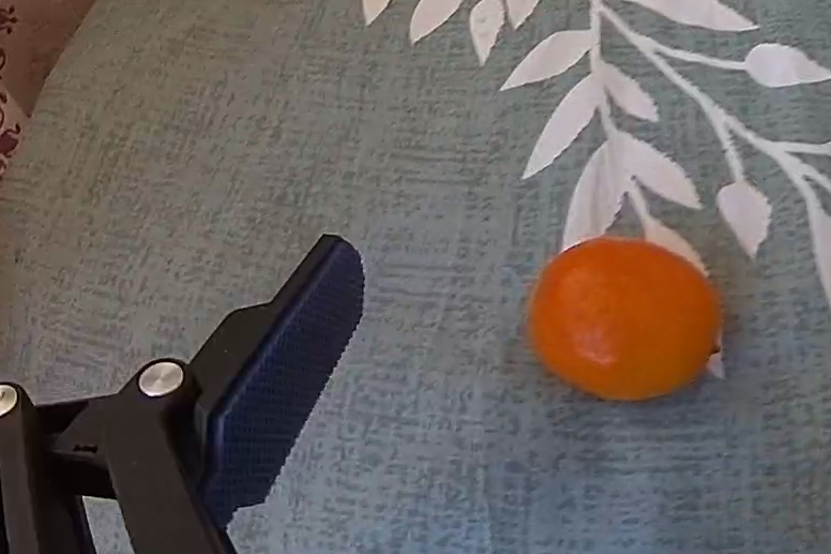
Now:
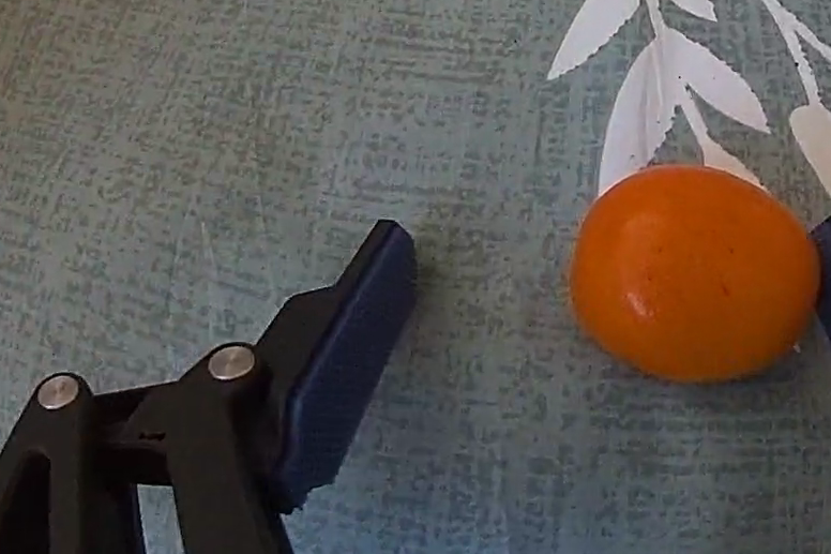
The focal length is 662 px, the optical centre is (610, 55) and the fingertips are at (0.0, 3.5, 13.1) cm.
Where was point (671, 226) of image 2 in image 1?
[595, 280]
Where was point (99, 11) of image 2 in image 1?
[165, 136]
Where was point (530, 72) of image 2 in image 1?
[509, 174]
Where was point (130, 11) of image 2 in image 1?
[191, 136]
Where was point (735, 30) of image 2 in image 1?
[673, 127]
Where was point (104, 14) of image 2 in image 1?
[170, 139]
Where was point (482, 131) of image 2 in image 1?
[472, 221]
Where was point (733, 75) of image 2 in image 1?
[670, 164]
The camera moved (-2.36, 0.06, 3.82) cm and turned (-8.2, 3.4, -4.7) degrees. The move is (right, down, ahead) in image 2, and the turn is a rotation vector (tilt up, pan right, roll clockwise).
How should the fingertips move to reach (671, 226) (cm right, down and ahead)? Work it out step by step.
Same point in image 1: (595, 280)
Lens distortion: small
Without the rotation = (595, 280) rotated by (8.2, -3.4, 4.7) degrees = (543, 176)
Disparity in x = 543 - 671 = -128 px
Pixels from centre = 543 - 610 = -67 px
Depth = (focal length × move right - pixels from centre × move ahead) / disparity = (662 × (-2.36) - (-67) × 3.82) / (-128) = (-1562.32 - (-255.94)) / (-128) = -1306.38 / (-128) = 10.2 cm
Right of the camera = (x - centre x) × depth / focal length = (671 - 610) × 10.2 / 662 = 0.9 cm
Down from the camera = (y - centre y) × depth / focal length = (226 - 55) × 10.2 / 662 = 2.6 cm
Offset = (right, down, depth) - fingertips = (0.9, 2.6, 10.2) - (0.0, 3.5, 13.1) = (0.9, -0.9, -2.9) cm
Would closing now pinch that exact spot? maybe
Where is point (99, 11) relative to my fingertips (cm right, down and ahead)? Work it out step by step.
Same point in image 1: (165, 136)
Lens distortion: too large to triangulate
Depth ≈ 13.7 cm
Right of the camera ≈ -13.6 cm
Down from the camera ≈ -1.2 cm
Offset = (right, down, depth) - fingertips = (-13.6, -1.2, 13.7) - (0.0, 3.5, 13.1) = (-13.6, -4.7, 0.6) cm
Would closing now pinch that exact spot? no
